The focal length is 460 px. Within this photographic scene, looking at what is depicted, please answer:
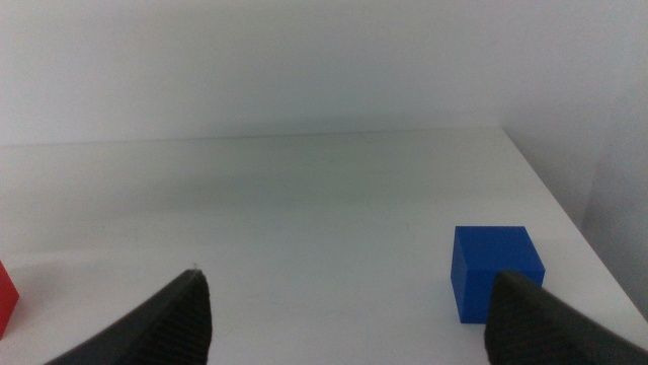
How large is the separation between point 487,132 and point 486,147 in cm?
4.9

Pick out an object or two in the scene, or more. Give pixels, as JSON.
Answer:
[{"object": "blue cube", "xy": [494, 271]}]

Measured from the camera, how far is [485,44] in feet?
1.972

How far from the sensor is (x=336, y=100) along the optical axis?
0.641 metres

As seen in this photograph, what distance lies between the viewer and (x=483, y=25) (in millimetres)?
590

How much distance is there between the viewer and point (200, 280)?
11.0 centimetres

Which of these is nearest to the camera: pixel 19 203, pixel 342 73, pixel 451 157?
pixel 19 203

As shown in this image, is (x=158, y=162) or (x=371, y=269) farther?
(x=158, y=162)

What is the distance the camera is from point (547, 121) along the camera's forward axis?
0.654 meters

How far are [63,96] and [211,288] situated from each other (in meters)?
0.425

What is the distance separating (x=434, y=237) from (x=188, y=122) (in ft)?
1.299

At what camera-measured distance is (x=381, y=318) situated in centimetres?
35.1

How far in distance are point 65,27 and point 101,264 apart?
35.4cm

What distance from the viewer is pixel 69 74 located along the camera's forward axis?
623 mm

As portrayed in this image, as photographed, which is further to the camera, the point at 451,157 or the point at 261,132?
the point at 261,132

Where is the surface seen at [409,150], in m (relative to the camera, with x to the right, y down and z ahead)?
(0.111, -0.040, 0.597)

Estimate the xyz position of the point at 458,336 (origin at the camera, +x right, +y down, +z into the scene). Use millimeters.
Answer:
(98, 113, 336)

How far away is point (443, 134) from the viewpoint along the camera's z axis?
0.638 metres
